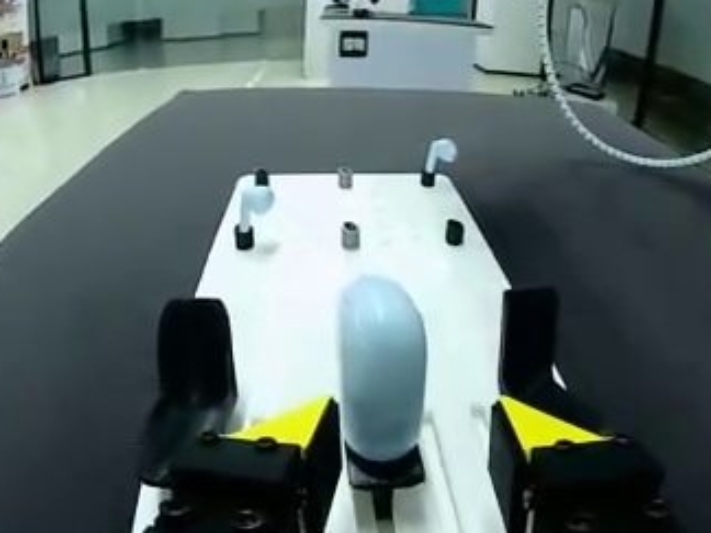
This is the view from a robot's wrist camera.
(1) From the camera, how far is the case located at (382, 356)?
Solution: Close to 105 mm.
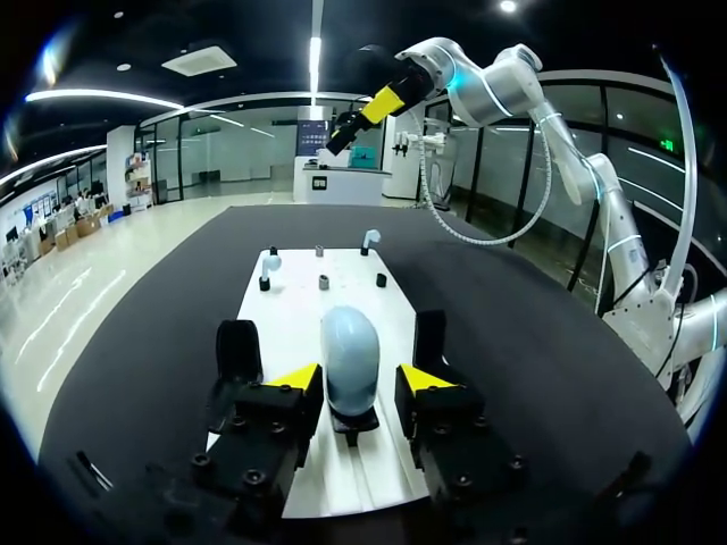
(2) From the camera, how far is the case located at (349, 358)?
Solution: Close to 83 mm.
